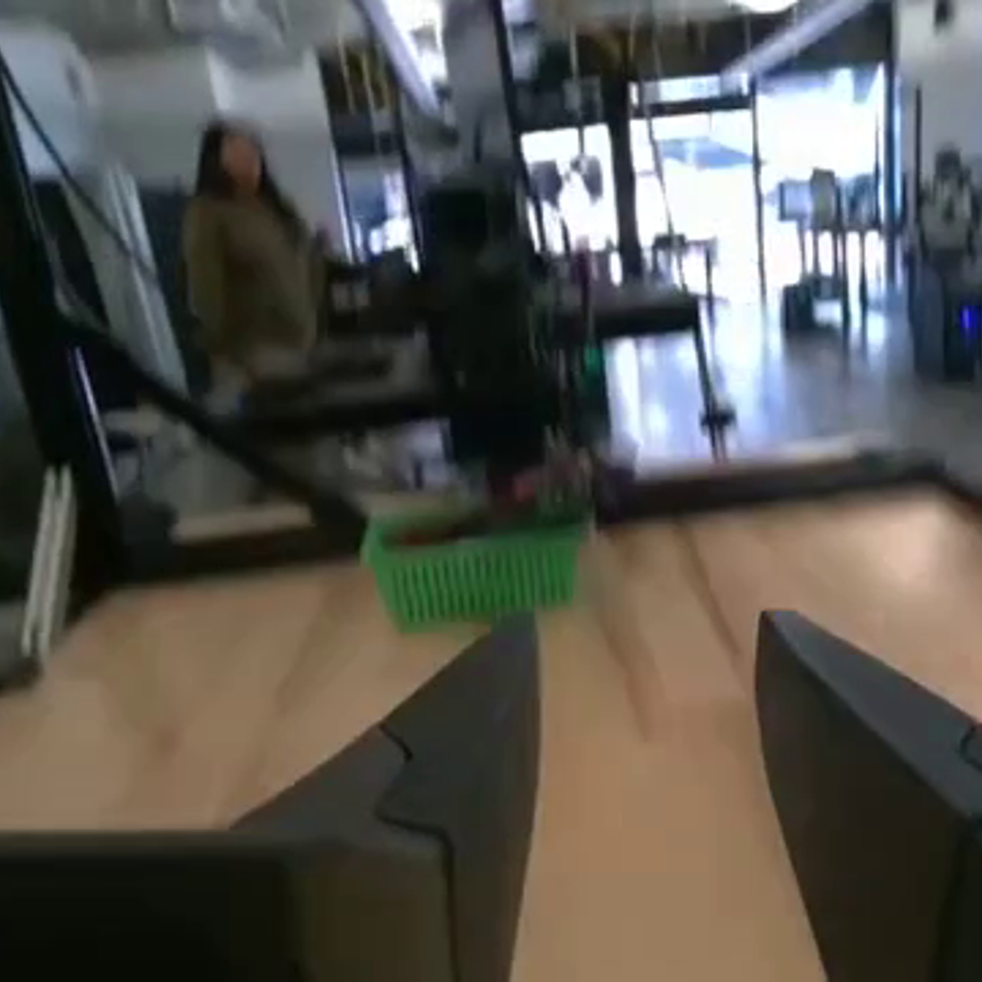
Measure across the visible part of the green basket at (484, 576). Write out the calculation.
Actual size ≈ 13.1 cm
Edge pixels: (372, 571), (574, 571)
Size in the image = 574 - 372 = 202 px
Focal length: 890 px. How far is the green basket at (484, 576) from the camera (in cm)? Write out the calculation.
Distance from the camera = focal length × actual size / size in the image = 890 × 13.1 / 202 = 57.7 cm
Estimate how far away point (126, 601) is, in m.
0.72
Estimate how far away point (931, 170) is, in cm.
474.4
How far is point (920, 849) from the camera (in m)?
0.07
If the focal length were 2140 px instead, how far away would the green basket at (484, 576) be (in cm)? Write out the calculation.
Distance from the camera = focal length × actual size / size in the image = 2140 × 13.1 / 202 = 138.8 cm
